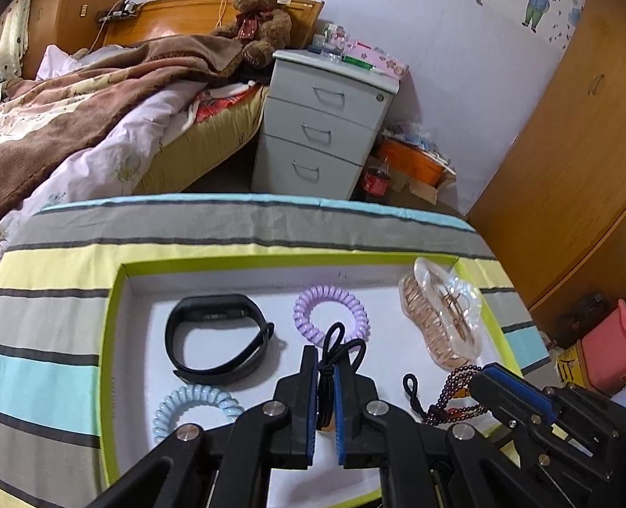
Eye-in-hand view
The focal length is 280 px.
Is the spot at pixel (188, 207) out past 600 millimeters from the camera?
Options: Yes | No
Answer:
No
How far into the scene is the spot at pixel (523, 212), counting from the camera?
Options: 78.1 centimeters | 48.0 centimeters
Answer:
78.1 centimeters
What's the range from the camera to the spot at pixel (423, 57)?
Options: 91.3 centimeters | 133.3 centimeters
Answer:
91.3 centimeters
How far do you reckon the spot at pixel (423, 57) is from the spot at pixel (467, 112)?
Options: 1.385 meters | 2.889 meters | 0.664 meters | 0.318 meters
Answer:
0.318 meters
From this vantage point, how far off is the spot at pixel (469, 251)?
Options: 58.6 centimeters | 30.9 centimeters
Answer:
30.9 centimeters
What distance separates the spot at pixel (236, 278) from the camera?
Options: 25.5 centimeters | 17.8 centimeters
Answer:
17.8 centimeters
